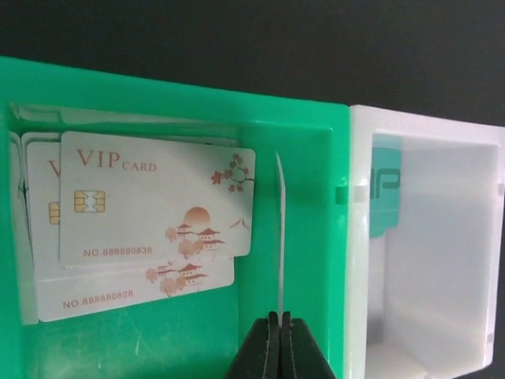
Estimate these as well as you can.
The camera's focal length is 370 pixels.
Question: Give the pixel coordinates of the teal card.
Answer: (384, 191)

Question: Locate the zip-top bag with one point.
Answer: not found

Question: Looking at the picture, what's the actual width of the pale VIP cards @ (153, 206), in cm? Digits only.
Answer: 5.2

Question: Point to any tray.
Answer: (162, 86)

